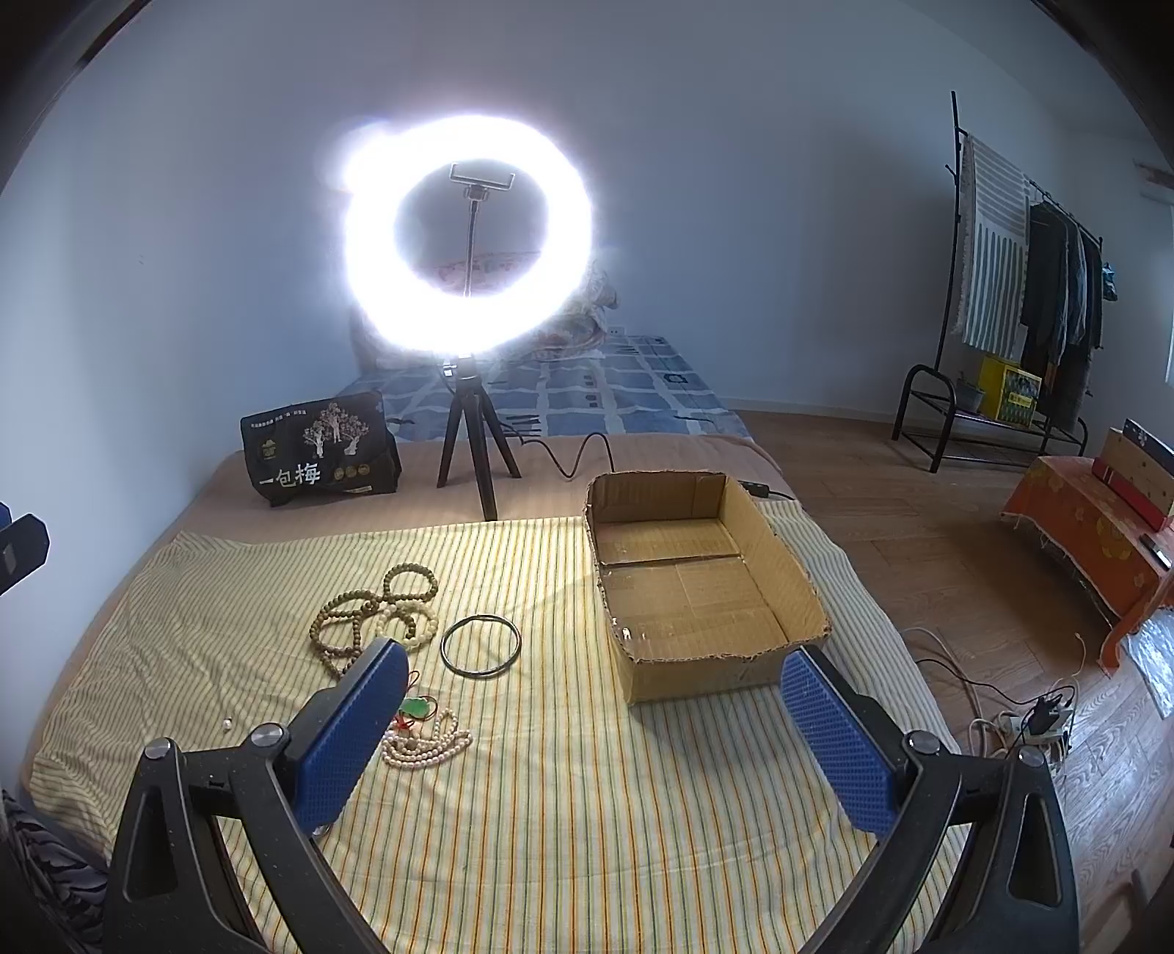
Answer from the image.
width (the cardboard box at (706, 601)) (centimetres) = 19
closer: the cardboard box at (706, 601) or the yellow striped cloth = yellow striped cloth
